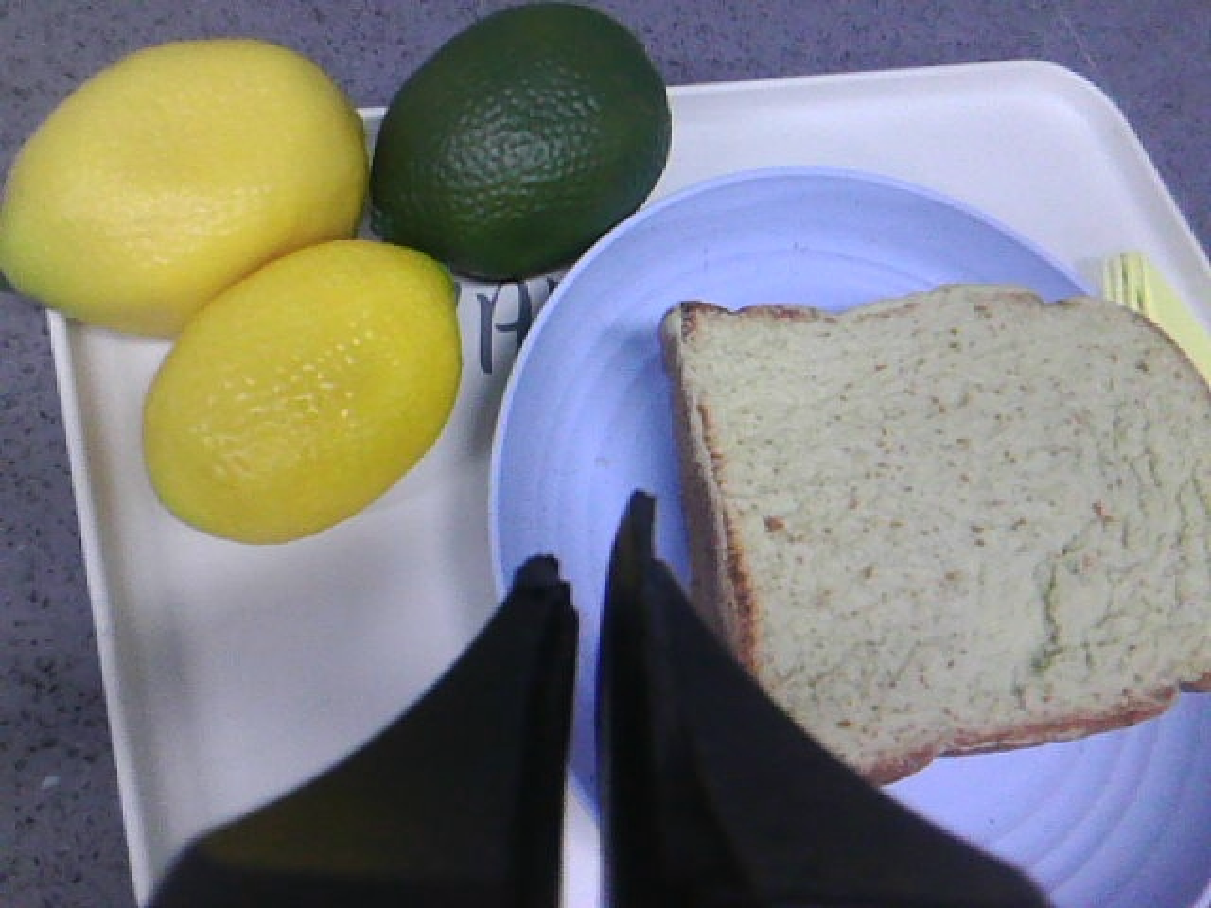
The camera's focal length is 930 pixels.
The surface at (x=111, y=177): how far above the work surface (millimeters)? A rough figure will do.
It's 59 millimetres up.
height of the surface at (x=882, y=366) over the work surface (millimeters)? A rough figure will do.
It's 60 millimetres up.
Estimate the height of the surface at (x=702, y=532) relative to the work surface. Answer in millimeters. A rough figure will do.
Its height is 40 millimetres.
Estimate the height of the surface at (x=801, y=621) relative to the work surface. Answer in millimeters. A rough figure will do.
It's 49 millimetres up.
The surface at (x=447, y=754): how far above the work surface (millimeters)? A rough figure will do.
Its height is 160 millimetres.
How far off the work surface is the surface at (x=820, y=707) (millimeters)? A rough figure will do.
Its height is 46 millimetres.
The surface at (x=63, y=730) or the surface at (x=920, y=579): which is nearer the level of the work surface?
The surface at (x=63, y=730) is lower.
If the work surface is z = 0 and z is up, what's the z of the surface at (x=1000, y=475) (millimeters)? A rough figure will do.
It's 59 millimetres up.
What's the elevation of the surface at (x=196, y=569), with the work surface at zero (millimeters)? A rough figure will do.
It's 0 millimetres up.
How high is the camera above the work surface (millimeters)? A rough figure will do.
The camera is at 238 millimetres.
